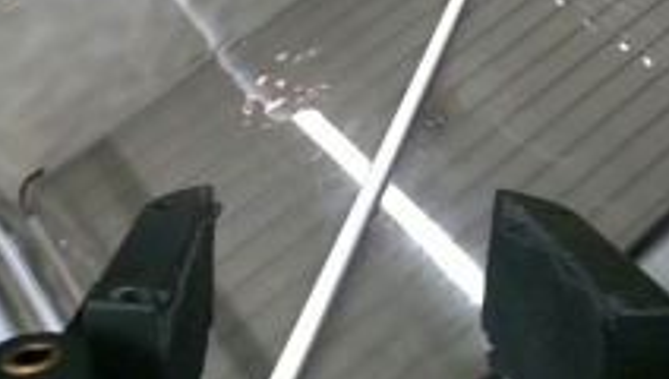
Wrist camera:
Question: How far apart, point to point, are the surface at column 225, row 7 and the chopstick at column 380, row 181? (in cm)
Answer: 8.2 centimetres.

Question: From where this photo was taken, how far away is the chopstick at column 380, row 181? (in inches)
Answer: 8.9 inches.

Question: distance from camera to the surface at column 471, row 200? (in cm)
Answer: 22.1 centimetres.

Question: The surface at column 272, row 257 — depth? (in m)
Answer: 0.218 metres.

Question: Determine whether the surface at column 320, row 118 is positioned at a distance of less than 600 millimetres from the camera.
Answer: Yep.

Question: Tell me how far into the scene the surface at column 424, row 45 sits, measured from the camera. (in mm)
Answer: 247 millimetres.

